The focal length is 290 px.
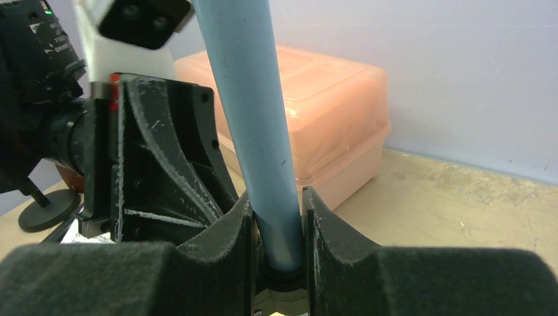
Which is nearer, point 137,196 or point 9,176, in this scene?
point 137,196

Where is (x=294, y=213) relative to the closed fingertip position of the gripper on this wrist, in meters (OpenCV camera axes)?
(0.005, 0.004, -0.041)

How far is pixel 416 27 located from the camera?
1.559 ft

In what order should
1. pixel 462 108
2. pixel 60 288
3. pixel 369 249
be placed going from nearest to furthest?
1. pixel 60 288
2. pixel 369 249
3. pixel 462 108

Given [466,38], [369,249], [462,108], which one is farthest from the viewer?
[462,108]

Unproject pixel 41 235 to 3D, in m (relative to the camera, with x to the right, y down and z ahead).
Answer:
(-0.464, 0.138, 0.540)

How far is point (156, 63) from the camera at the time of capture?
179mm

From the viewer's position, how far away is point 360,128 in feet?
1.37

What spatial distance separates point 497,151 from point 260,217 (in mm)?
570

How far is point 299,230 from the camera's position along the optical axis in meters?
0.11

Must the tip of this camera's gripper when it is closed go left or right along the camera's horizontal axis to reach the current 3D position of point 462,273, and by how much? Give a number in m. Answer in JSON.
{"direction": "right", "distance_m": 0.022}

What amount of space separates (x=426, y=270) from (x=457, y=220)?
48.5cm

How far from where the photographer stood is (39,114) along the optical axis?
0.633 feet

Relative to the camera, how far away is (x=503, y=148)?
50.5cm

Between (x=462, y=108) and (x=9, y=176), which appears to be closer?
(x=9, y=176)

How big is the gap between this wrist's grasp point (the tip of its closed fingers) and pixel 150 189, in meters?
0.08

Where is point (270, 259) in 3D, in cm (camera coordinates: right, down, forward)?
(-0.6, 4.0, 11.8)

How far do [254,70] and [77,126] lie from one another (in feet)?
0.52

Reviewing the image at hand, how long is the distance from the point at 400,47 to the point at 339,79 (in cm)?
18.5

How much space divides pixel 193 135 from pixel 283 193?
0.320ft

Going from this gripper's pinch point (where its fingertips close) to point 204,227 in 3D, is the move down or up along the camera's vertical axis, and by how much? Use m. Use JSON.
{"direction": "down", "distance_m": 0.019}

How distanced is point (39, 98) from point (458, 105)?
0.57 meters

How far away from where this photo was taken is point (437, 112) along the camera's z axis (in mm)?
533

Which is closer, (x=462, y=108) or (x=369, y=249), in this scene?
(x=369, y=249)

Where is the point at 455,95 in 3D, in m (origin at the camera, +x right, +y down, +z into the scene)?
(0.302, -0.119, 0.502)

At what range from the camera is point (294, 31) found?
60.3 centimetres

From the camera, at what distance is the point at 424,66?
50.3 cm
